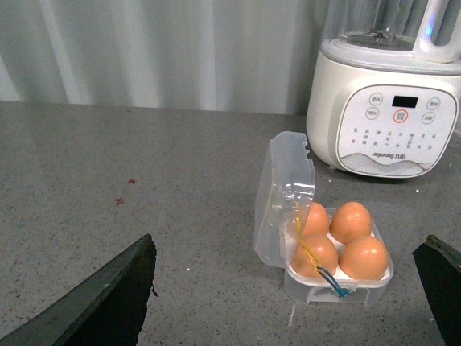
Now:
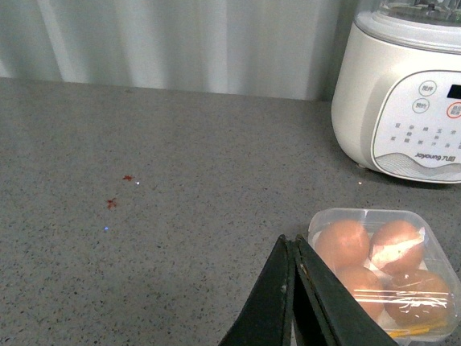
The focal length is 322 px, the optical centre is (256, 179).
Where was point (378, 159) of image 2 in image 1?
[343, 159]
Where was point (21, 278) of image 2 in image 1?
[49, 258]
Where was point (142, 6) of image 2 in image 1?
[141, 37]
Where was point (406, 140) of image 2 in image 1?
[364, 142]
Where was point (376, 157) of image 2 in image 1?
[340, 157]
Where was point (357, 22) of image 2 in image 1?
[321, 48]
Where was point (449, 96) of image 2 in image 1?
[393, 105]
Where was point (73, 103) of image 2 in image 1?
[79, 121]
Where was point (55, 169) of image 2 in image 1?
[68, 176]
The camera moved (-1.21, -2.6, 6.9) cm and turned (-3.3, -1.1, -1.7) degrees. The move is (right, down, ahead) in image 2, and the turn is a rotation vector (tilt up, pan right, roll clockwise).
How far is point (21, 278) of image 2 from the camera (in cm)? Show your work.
Same point in image 1: (49, 258)
Lens distortion: small
Without the rotation = (49, 258) rotated by (3.3, 1.1, 1.7) degrees = (58, 232)
Disparity in y = 232 - 278 = -46 px
Pixels from centre = 232 - 179 = 53 px
Depth = (focal length * move down - pixels from centre * move ahead) / disparity = (322 * (-2.6) - 53 * 6.9) / (-46) = (-837.2 - 365.7) / (-46) = -1202.9 / (-46) = 26.2 cm
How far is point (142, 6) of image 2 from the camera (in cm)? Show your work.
Same point in image 1: (141, 37)
Lens distortion: small
Without the rotation = (141, 37) rotated by (3.3, 1.1, 1.7) degrees = (149, 12)
Disparity in x = 149 - 142 = 7 px, too small to triangulate
Estimated depth: about 54.7 cm
